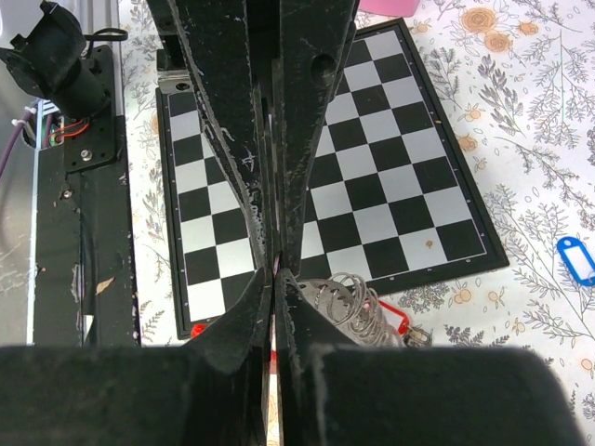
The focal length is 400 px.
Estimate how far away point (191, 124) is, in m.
0.479
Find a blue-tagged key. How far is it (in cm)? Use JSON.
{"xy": [572, 250], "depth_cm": 37.0}
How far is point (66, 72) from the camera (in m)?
0.446
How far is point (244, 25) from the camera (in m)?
0.107
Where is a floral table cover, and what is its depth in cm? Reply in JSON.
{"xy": [547, 69], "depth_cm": 44.3}
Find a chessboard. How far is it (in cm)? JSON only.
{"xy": [399, 229], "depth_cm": 38.8}
